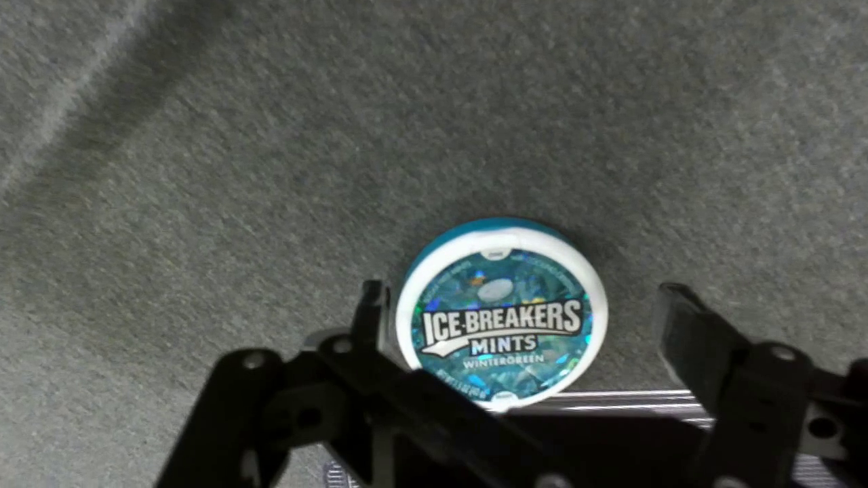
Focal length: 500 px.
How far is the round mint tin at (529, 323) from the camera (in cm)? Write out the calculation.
True span ~ 7.8 cm
Endpoints: (415, 261), (593, 359)
Apparent span = sqrt((593 - 415)**2 + (359 - 261)**2) = 203 px
Depth = focal length * true span / apparent span = 500 * 7.8 / 203 = 19.2 cm
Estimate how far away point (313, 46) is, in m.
0.160
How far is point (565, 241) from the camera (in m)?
0.173
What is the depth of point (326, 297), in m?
0.198
